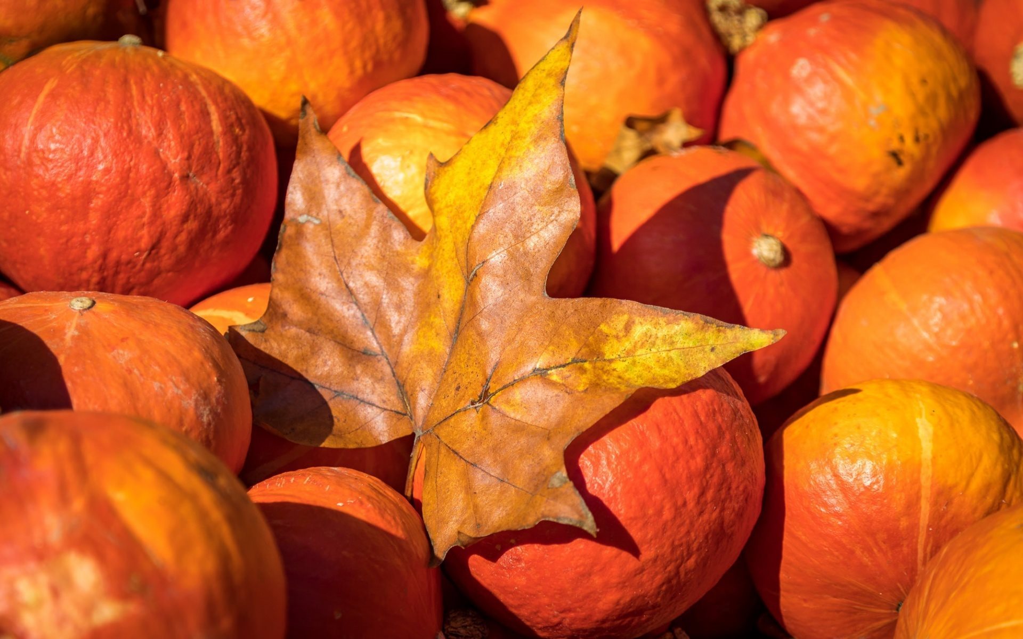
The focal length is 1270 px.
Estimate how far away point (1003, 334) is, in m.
0.758
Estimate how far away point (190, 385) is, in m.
0.585
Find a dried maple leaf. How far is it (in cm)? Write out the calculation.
Pixel: (459, 321)
Edge pixels: (278, 252), (691, 378)
Apparent span = √((691 − 278)² + (378 − 252)²) = 432 px
Real span ≈ 21.0 cm
Distance = focal length × real span ÷ apparent span = 1270 × 21.0 ÷ 432 = 61.7 cm
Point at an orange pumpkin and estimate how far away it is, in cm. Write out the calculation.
Pixel: (442, 133)
Edge pixels: (360, 102), (591, 254)
Apparent span = √((591 − 360)² + (254 − 102)²) = 277 px
Real span ≈ 16.0 cm
Distance = focal length × real span ÷ apparent span = 1270 × 16.0 ÷ 277 = 73.4 cm
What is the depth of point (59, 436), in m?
0.477
